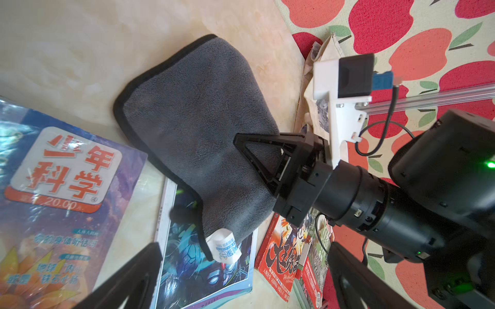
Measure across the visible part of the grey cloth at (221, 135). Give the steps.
True span ≈ 13.9 cm
Edge pixels: (166, 175), (266, 104)
Span in the image = √((266 - 166)² + (175 - 104)²) = 123 px
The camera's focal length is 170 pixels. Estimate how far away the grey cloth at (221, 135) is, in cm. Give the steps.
Distance from the camera = focal length · true span / span in the image = 170 · 13.9 / 123 = 19.2 cm
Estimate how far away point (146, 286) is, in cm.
8.2
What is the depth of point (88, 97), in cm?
15.5
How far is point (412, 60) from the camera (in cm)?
53.2
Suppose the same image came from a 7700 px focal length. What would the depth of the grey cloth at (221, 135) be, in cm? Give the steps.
Distance from the camera = focal length · true span / span in the image = 7700 · 13.9 / 123 = 870.2 cm
